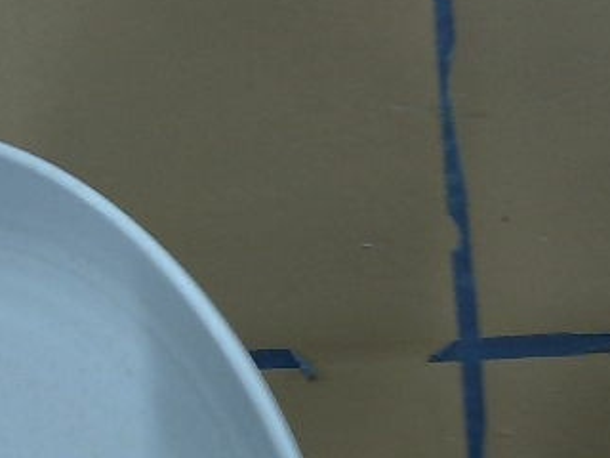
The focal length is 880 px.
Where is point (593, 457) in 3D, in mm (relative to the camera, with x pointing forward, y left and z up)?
(375, -122, -96)

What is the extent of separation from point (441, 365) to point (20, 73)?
31.7 cm

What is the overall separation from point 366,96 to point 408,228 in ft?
0.231

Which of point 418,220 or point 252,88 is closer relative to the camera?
point 418,220

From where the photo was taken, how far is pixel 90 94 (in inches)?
20.27

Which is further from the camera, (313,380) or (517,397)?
(313,380)

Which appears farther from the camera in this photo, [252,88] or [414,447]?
[252,88]

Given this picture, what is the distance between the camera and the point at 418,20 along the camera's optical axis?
43.3 centimetres

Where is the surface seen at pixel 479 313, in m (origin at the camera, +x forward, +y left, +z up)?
(0.402, -0.079, -0.039)

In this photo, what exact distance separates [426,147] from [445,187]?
0.072 ft

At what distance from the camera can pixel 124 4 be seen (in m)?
0.513

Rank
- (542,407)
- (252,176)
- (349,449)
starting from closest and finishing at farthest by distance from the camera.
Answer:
(542,407) → (349,449) → (252,176)

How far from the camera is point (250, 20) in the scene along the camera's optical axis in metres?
0.475

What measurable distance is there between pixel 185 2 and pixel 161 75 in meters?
0.043

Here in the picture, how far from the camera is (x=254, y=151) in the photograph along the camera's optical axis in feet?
1.518

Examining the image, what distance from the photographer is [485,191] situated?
409 millimetres

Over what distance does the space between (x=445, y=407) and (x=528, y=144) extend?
125 mm

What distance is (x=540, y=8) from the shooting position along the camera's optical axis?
0.409 meters

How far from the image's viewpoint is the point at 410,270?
41.8cm

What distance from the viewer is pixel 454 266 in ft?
1.345

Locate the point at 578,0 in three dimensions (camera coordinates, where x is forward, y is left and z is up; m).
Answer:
(0.402, -0.123, 0.102)

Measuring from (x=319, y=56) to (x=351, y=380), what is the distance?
165 mm

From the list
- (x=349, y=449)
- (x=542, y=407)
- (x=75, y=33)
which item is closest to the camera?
(x=542, y=407)
